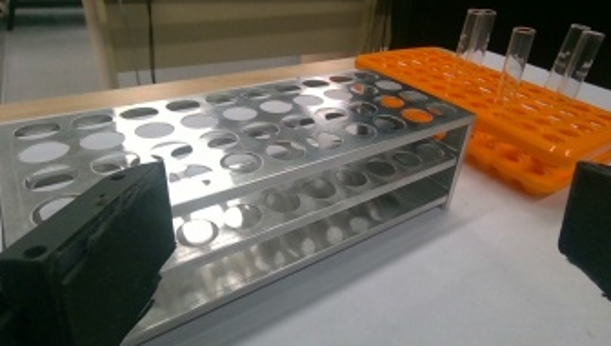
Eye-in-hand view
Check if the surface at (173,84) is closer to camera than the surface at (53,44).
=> Yes.
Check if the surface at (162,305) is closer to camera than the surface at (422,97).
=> Yes.
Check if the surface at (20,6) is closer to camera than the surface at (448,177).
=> No.
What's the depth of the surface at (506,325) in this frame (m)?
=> 0.199
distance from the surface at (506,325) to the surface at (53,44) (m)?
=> 3.401
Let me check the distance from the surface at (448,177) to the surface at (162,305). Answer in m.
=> 0.194
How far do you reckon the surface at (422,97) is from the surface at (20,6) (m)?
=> 4.080
